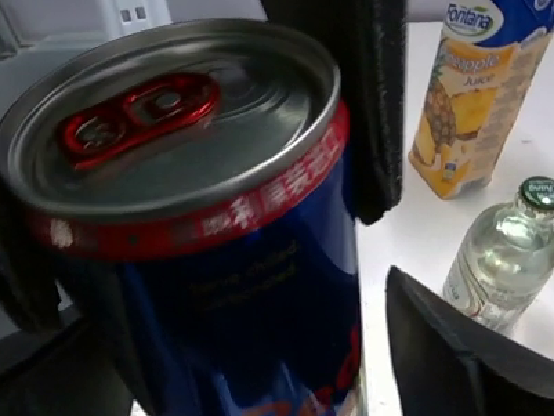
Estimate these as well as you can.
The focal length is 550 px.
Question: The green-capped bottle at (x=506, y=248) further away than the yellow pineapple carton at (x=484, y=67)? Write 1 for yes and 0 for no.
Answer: 0

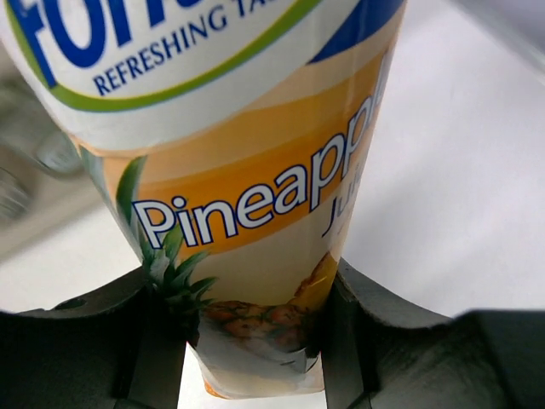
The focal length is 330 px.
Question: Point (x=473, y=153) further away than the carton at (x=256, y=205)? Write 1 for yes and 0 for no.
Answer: 1

